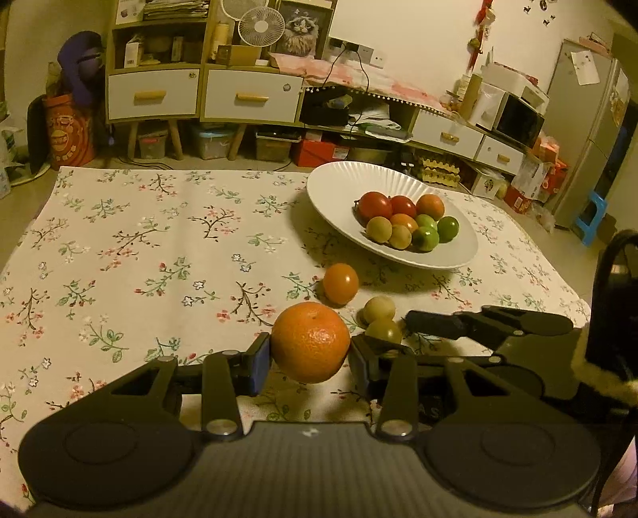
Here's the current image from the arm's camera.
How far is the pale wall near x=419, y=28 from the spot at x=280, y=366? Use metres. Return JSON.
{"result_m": 1.677}

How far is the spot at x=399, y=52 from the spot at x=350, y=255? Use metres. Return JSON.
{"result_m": 1.443}

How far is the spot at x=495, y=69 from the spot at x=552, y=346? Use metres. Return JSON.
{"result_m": 1.792}

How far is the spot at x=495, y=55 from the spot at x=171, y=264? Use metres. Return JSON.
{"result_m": 2.031}

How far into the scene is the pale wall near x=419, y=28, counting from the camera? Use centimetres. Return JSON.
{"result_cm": 104.7}

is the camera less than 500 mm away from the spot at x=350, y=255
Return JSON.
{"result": true}

